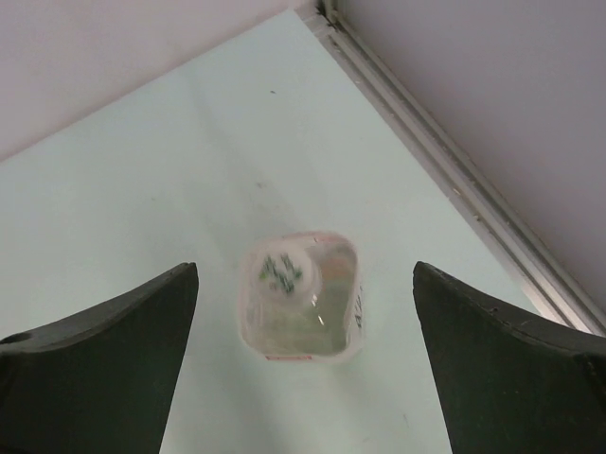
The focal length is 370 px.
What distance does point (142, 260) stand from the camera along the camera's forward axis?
43.6 cm

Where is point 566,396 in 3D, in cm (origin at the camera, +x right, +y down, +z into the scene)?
(4.3, 2.8, 6.1)

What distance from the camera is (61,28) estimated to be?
0.428m

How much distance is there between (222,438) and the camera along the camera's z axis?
1.170 feet

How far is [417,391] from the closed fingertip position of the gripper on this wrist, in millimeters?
265

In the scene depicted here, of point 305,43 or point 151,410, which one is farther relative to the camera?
point 305,43

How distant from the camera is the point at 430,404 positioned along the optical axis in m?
0.344

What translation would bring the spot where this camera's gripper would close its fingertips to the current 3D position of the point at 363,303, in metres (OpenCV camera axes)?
(0.059, 0.060, 0.235)

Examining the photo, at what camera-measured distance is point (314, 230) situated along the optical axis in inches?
16.59

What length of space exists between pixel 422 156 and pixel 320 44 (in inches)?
8.77

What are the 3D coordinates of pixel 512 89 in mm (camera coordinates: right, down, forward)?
(191, -130, 341)

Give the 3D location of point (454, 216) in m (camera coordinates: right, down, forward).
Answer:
(0.162, -0.015, 0.406)

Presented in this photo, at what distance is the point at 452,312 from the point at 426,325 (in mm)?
27

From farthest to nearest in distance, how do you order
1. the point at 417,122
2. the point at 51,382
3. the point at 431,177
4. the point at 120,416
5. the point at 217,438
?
the point at 417,122 > the point at 431,177 > the point at 217,438 > the point at 120,416 > the point at 51,382

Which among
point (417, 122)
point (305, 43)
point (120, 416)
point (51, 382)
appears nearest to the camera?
point (51, 382)

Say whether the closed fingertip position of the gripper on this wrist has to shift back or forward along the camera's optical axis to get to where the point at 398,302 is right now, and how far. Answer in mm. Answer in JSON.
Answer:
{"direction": "forward", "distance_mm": 232}

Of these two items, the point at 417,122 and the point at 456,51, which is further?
the point at 417,122

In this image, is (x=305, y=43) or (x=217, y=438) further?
(x=305, y=43)

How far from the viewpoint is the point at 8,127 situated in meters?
0.489

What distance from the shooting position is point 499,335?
8.2 centimetres

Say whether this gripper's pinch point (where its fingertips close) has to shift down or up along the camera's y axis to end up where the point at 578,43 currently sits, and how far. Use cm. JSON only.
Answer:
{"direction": "up", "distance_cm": 15.3}

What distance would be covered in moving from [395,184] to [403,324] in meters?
0.158

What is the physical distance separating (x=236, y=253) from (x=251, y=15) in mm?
358

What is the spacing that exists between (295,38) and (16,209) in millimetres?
450

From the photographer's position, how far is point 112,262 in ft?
1.445

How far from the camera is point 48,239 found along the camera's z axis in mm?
464

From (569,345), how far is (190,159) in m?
0.471
